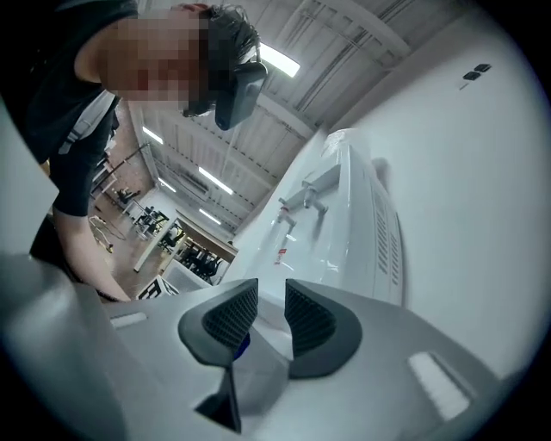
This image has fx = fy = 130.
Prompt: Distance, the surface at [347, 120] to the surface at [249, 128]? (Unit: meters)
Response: 1.875 meters

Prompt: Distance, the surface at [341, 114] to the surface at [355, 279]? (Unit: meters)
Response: 2.407 meters

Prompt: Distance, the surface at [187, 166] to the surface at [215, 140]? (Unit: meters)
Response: 1.685 meters

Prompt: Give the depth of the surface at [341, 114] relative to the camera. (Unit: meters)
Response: 1.558 meters

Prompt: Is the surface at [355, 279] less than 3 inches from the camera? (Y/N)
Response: N

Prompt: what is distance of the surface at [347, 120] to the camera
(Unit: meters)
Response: 1.349 meters

